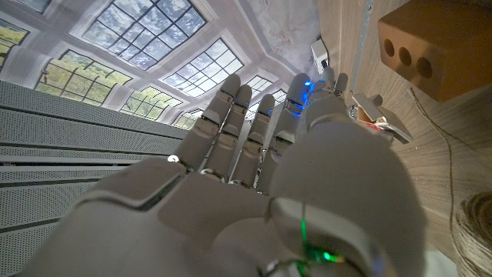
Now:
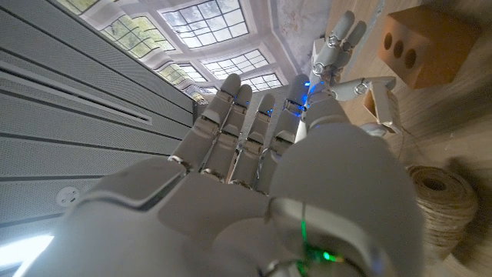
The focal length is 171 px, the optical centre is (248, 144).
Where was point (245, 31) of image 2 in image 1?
[240, 65]
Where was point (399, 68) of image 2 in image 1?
[414, 78]
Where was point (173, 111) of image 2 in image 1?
hidden
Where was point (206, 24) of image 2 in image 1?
[202, 74]
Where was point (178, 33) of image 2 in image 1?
[181, 89]
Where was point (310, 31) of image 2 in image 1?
[304, 39]
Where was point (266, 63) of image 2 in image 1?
[269, 83]
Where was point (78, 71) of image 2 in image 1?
[113, 143]
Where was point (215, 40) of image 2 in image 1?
[215, 83]
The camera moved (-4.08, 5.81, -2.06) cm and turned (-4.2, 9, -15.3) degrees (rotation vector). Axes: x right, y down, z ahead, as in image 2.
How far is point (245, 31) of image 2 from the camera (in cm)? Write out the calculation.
Match in image 1: (240, 65)
Lens distortion: small, but non-square pixels can throw off triangulation
Estimated depth ≈ 67.9 cm
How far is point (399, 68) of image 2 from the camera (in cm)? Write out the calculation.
Match in image 1: (414, 78)
Lens distortion: small, but non-square pixels can throw off triangulation
Estimated depth ≈ 22.9 cm
